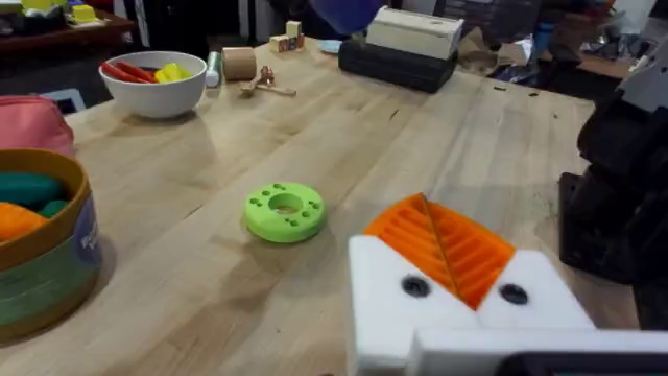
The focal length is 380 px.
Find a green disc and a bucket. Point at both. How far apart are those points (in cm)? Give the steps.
Green disc: pixel (284, 205), depth ≈ 44.0 cm
Bucket: pixel (49, 259), depth ≈ 26.9 cm
Offset in the image plane ≈ 14.9 cm
Depth offset = 44.0 − 26.9 = 17.1 cm
Total distance = √(offset in the image plane² + depth offset²) = √(14.9² + 17.1²) = 22.7 cm
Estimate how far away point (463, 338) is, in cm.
8.7
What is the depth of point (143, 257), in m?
0.368
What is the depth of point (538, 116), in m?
0.738
